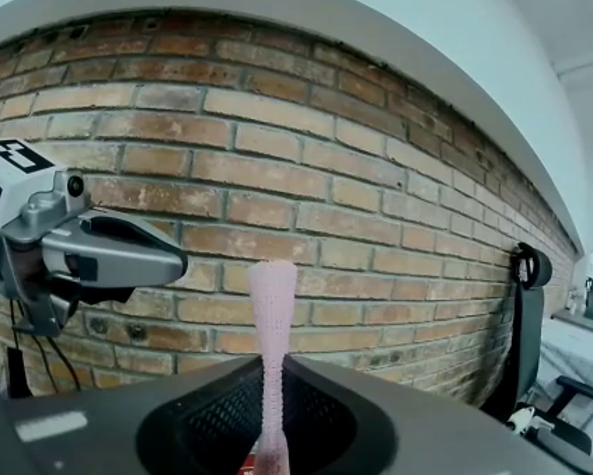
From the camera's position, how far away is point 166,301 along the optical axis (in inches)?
12.10

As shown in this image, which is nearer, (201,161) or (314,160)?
(201,161)

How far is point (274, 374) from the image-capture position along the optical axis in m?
0.09

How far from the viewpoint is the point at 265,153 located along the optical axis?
35.3 cm

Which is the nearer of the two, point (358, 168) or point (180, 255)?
point (180, 255)

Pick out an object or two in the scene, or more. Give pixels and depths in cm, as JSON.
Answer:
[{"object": "cloth", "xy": [272, 310], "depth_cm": 9.7}, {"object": "wall", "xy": [362, 212], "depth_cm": 42.1}]

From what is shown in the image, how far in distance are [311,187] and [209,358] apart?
0.37 meters

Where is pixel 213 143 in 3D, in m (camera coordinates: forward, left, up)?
(0.325, 0.135, 0.159)

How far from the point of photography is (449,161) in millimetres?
504

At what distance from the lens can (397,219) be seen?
0.45 metres

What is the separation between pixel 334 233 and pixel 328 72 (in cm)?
33.5

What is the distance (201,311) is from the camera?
326mm

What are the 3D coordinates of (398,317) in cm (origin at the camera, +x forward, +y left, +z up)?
(46.4, -24.8, -18.6)

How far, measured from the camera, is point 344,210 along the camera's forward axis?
0.40 meters

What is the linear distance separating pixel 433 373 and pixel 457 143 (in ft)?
2.27

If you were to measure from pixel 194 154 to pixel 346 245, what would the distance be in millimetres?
319

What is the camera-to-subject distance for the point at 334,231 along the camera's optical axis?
0.40 m

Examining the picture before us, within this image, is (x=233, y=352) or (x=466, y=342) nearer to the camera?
(x=233, y=352)
